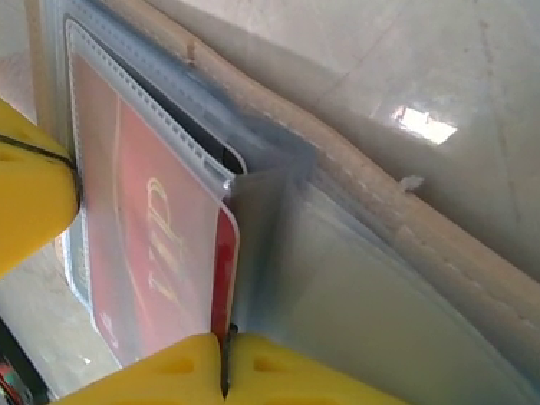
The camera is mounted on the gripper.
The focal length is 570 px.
the spot at pixel column 310, row 319 depth - 0.090 metres.
camera-to-spot at pixel column 50, row 395 distance - 0.359 metres.
how much farther the spot at pixel column 43, row 346 is than the spot at pixel column 121, row 92 - 0.215 metres.
the spot at pixel column 244, row 246 distance from viewpoint - 0.085 metres.
the spot at pixel column 173, row 366 range from camera - 0.080 metres.
real distance the spot at pixel column 300, row 259 to the spot at pixel column 244, row 246 - 0.008 metres.
